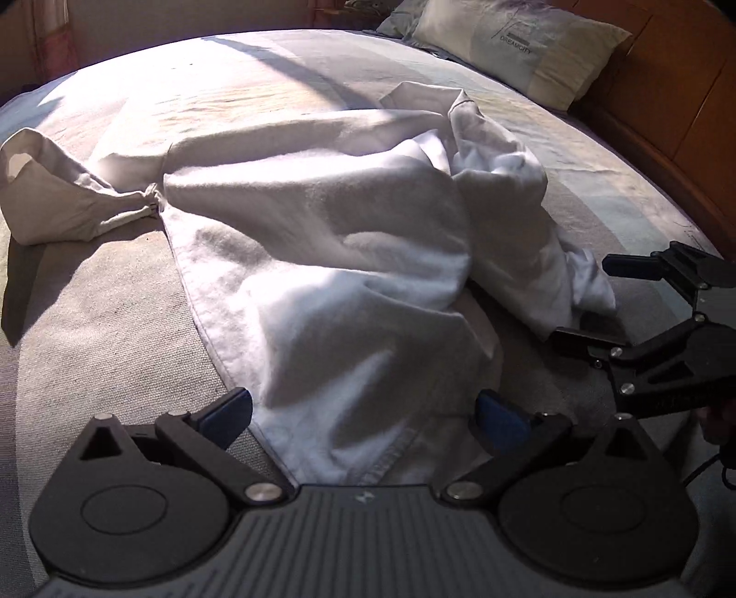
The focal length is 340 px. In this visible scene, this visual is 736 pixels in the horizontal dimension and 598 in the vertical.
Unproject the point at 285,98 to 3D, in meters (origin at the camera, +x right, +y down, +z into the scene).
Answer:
(-0.113, -0.299, 0.410)

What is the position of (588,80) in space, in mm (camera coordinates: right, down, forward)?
(562, -578, 579)

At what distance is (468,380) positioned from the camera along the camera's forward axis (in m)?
0.151

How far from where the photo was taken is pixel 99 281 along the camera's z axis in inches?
7.18

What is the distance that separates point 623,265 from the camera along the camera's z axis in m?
0.215

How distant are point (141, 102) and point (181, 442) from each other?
1.850 feet

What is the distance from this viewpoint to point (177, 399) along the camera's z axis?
15.3 centimetres

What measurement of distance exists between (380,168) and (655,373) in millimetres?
190

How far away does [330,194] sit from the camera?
0.195 metres

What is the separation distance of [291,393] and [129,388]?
0.303 feet

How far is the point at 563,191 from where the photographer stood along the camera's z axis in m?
0.364

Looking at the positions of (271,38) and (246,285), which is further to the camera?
(271,38)

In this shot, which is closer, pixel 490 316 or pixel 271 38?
pixel 490 316

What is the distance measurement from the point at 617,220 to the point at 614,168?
0.263 m

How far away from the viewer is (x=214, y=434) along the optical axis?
0.106 metres

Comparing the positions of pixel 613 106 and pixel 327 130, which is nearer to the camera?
pixel 327 130

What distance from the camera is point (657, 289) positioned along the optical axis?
0.285 metres
